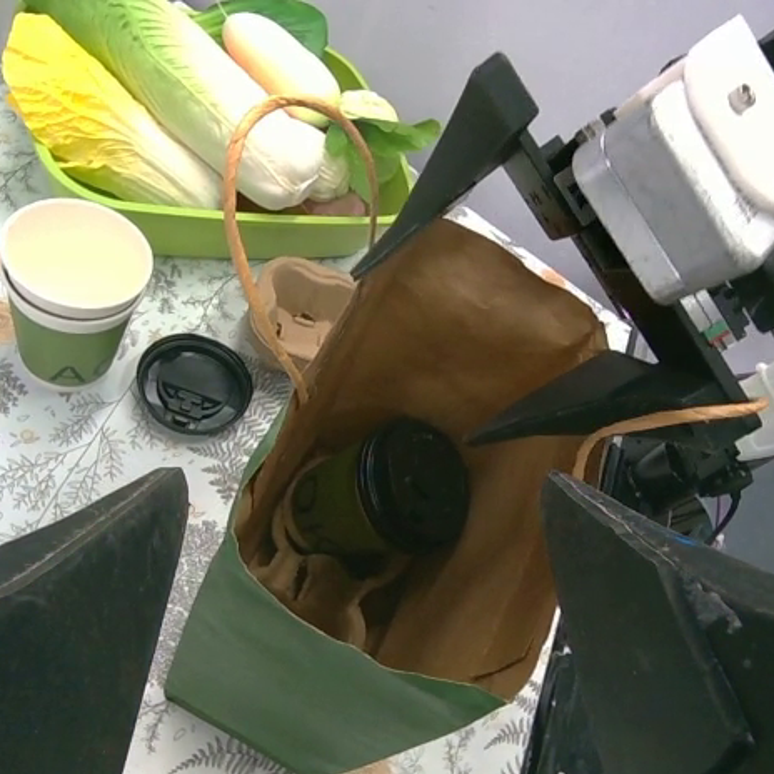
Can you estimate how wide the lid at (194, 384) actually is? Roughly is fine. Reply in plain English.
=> Roughly 90 millimeters.
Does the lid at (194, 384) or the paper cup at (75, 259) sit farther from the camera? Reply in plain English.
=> The lid sits farther back.
